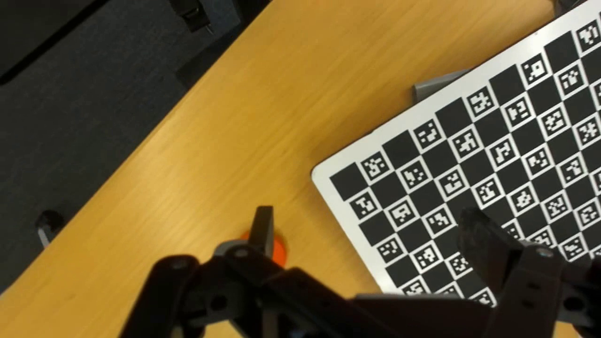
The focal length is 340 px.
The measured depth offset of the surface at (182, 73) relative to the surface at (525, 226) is nine hundred twenty-two millimetres.
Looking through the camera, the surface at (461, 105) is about two hundred twenty-five millimetres away.
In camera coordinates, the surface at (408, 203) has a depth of two hundred thirty-eight millimetres.
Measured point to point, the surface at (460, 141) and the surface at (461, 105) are twenty-three millimetres apart.
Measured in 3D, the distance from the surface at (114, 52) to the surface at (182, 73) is two hundred twenty-seven millimetres.
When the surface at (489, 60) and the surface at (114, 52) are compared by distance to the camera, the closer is the surface at (489, 60).
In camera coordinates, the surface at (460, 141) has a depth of two hundred thirty millimetres.
